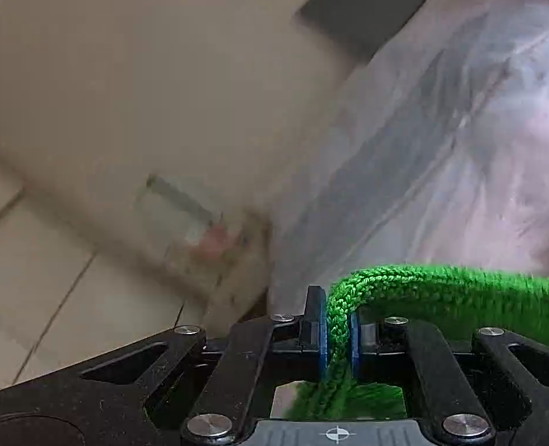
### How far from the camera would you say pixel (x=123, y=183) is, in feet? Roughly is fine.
7 feet.

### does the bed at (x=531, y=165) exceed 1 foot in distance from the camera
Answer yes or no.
Yes.

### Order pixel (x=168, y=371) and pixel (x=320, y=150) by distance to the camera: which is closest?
Pixel (x=168, y=371).

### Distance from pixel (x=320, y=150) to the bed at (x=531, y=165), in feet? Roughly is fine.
3 feet.

